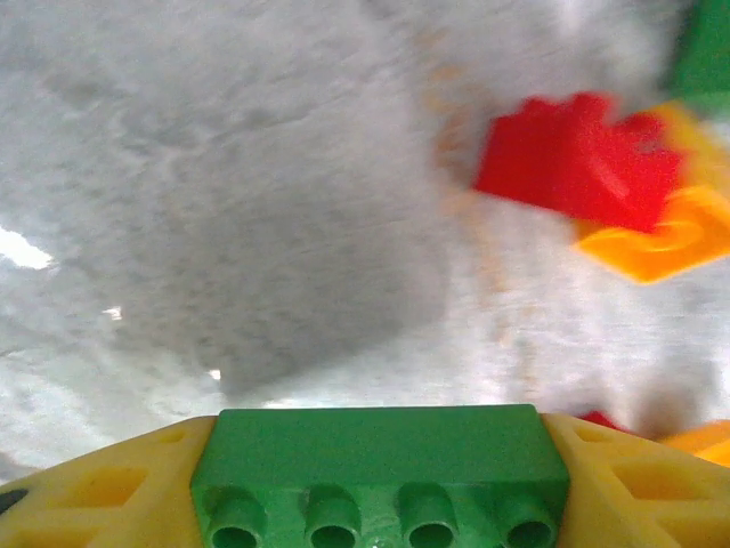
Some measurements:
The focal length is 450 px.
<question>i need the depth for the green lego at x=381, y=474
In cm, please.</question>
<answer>about 7.4 centimeters</answer>
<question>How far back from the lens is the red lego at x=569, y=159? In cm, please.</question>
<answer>about 8.6 centimeters</answer>
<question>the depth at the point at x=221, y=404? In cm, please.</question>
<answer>about 11.5 centimeters</answer>
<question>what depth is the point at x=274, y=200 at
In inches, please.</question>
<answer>about 4.1 inches</answer>
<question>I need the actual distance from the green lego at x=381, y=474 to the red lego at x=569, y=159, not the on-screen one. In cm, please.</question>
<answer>about 6.7 centimeters</answer>
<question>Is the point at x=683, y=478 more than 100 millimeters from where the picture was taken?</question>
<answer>no</answer>
